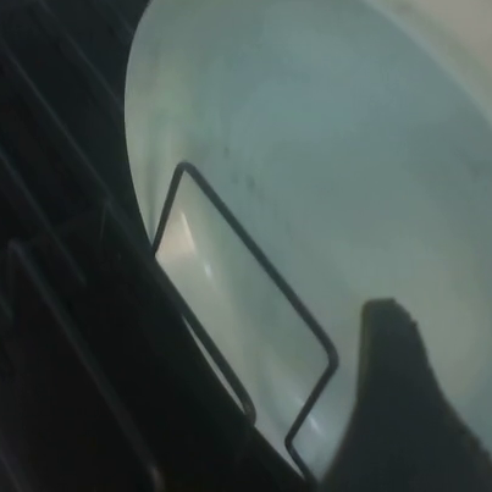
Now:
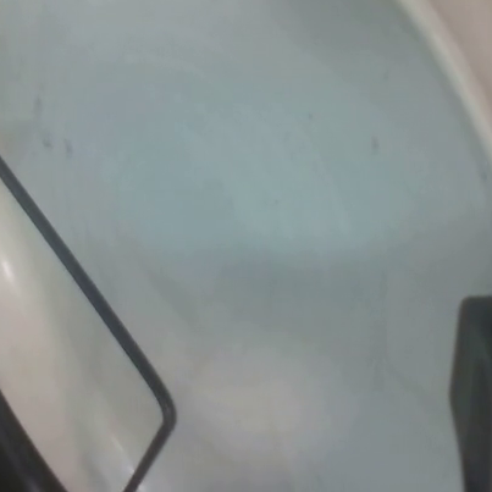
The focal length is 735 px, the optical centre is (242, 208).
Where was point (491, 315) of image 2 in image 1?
on the gripper
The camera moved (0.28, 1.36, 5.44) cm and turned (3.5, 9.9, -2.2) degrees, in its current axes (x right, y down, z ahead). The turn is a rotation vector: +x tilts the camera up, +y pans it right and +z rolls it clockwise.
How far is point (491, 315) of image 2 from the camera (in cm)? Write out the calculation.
In image 1: it moves with the camera, so can't triangulate
Estimated depth ≈ 10.7 cm
